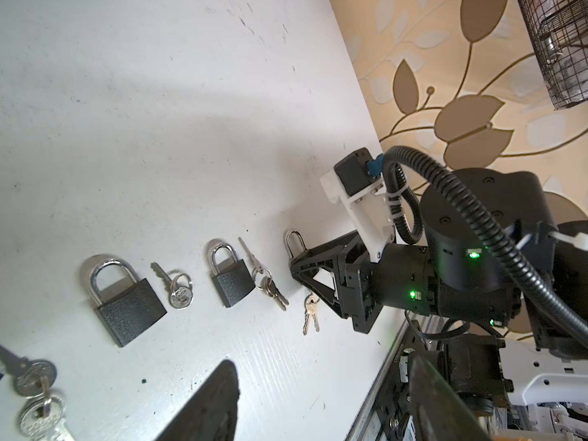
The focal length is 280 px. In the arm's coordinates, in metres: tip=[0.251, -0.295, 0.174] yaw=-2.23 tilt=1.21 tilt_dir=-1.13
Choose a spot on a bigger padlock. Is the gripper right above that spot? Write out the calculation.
Bigger padlock: pixel (125, 300)
Going straight down, the gripper lands at: (133, 383)
Error right in the image ≈ -0.024 m
Error up in the image ≈ 0.044 m
Image right, in the arm's axes = (cos(yaw), sin(yaw)) = (cos(-2.23), sin(-2.23)) = (-0.612, -0.790)
Image up, in the arm's axes = (-sin(yaw), cos(yaw)) = (0.790, -0.612)
Move = error right × image right + error up × image up = -0.024 × (-0.612, -0.790) + 0.044 × (0.790, -0.612) = (0.049, -0.008) m
New position = tip + move = (0.251, -0.295) + (0.049, -0.008) = (0.300, -0.303) m
Distance to move = √(0.049² + (-0.008)²) = 0.050 m
Lined up (within 0.02 m)? 0.050 ≥ 0.02, so no
